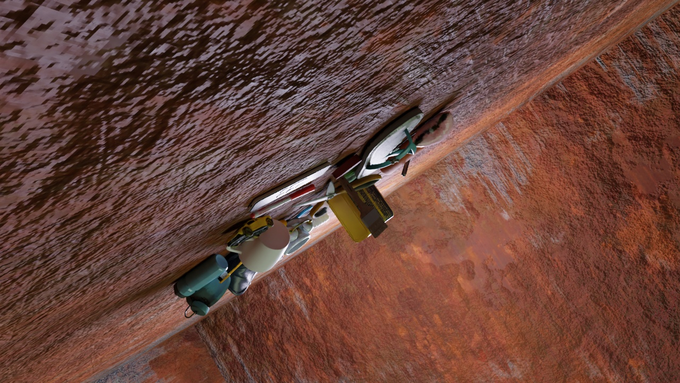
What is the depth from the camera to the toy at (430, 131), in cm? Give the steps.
Edges: (414, 143), (453, 116)
True size across the view ≈ 10.0 cm
Size in the image = √((453 - 414)² + (143 - 116)²) = 47 px
Focal length ≈ 490 px
Depth = focal length · true size / size in the image = 490 · 10.0 / 47 = 104.3 cm
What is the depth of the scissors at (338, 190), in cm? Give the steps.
Edges: (294, 216), (381, 176)
True size across the view ≈ 20.9 cm
Size in the image = √((381 - 294)² + (216 - 176)²) = 96 px
Depth = focal length · true size / size in the image = 490 · 20.9 / 96 = 106.7 cm
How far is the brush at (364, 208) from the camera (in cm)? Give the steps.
Edges: (341, 176), (381, 234)
True size across the view ≈ 13.2 cm
Size in the image = √((381 - 341)² + (234 - 176)²) = 70 px
Depth = focal length · true size / size in the image = 490 · 13.2 / 70 = 92.4 cm
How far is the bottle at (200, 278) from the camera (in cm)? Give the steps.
Edges: (175, 294), (225, 259)
True size across the view ≈ 12.2 cm
Size in the image = √((225 - 175)² + (294 - 259)²) = 61 px
Depth = focal length · true size / size in the image = 490 · 12.2 / 61 = 98.0 cm
